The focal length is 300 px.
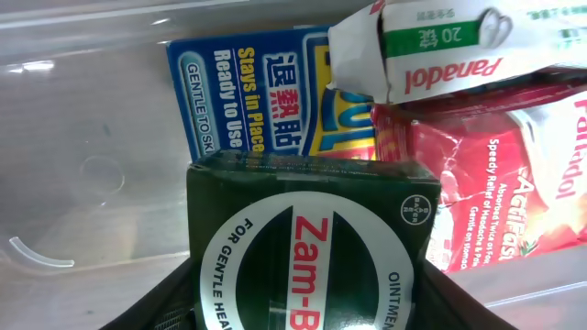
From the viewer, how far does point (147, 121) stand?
0.463 ft

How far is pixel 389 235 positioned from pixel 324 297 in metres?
0.022

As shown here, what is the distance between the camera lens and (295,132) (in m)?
0.119

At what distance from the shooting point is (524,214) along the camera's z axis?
107 mm

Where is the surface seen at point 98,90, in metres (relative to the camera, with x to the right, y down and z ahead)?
(-0.089, -0.034, 0.133)

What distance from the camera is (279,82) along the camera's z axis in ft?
0.365

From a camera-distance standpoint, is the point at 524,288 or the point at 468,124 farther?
the point at 524,288

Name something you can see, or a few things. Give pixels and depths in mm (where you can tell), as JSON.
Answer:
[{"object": "white Panadol box", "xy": [440, 46]}, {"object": "dark green Zam-Buk ointment box", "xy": [312, 238], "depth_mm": 69}, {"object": "blue patch packet", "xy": [248, 92], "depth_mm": 111}, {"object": "red Panadol packet", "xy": [514, 183], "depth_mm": 100}]

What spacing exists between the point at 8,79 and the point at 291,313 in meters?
0.153

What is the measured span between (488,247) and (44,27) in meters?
0.197

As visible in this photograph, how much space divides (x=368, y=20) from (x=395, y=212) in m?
0.053

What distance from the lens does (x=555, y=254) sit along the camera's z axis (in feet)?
0.693

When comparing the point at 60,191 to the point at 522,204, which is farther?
the point at 60,191

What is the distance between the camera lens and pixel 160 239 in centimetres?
16.5

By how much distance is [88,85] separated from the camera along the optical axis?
0.132 metres

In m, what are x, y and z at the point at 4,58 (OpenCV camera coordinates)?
(-0.123, -0.045, 0.124)

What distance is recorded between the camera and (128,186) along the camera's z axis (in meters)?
0.151

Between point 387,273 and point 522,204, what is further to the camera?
point 522,204
